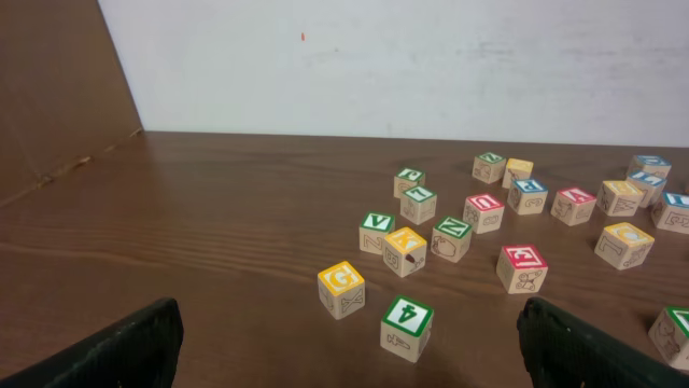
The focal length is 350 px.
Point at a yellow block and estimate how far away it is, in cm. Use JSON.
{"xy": [340, 278], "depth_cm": 29.0}
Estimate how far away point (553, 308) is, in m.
0.084
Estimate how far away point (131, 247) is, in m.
0.383
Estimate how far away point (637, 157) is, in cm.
45.2
